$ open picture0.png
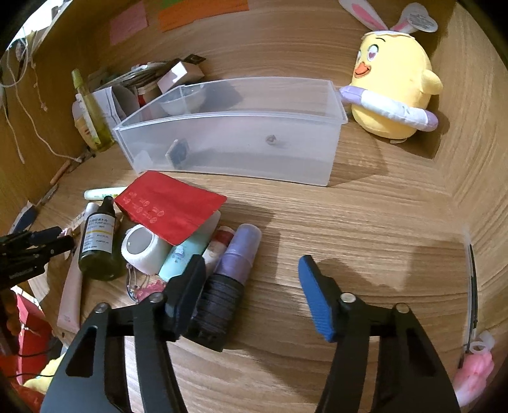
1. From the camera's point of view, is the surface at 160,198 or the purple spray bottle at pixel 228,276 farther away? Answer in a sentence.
That would be the surface at 160,198.
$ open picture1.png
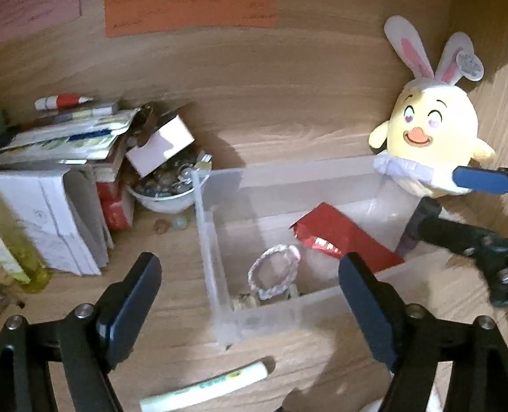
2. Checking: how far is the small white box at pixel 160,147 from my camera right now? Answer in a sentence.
The small white box at pixel 160,147 sits about 0.28 metres away.
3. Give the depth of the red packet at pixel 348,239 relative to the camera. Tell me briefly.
Estimated at 0.29 metres.
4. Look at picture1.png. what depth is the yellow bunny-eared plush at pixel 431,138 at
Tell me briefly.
Roughly 0.30 metres.
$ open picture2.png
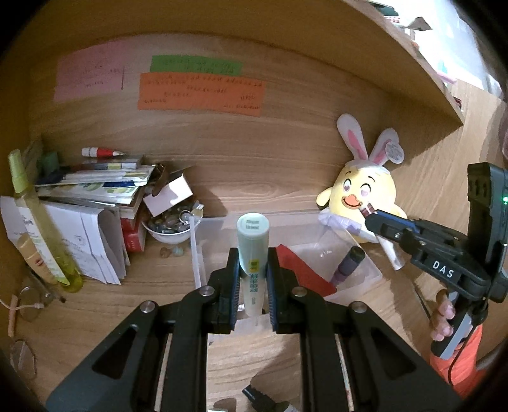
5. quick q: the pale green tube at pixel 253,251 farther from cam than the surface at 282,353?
No.
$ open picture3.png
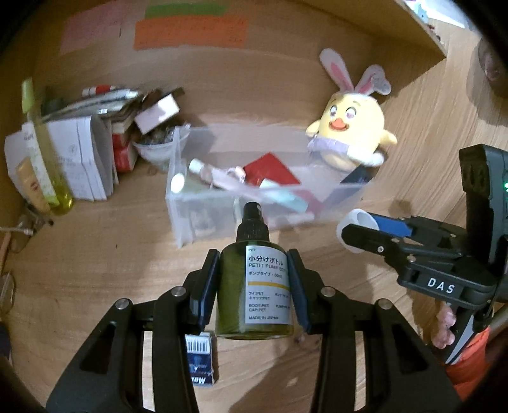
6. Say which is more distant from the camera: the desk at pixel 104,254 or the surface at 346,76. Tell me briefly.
The surface at 346,76, by depth.
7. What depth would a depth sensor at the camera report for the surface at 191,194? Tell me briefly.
Somewhere near 0.17 metres.
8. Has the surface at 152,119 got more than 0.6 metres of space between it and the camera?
No.
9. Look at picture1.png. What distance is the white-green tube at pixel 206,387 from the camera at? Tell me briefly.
0.18 metres or so.
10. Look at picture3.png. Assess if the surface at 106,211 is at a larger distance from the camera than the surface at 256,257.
Yes.
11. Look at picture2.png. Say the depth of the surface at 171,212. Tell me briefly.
Maybe 0.30 metres.
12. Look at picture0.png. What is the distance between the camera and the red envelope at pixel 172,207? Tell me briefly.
Approximately 0.15 metres.
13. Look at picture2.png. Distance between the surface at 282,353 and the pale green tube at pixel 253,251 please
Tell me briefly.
Best guess: 0.20 metres.
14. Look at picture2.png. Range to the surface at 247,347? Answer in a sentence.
The depth is 0.20 metres.
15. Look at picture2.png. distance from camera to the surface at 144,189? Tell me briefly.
Somewhere near 0.26 metres.
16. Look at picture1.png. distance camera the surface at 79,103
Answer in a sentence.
It's 0.26 metres away.
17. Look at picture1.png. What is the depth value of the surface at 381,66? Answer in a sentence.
It's about 0.35 metres away.
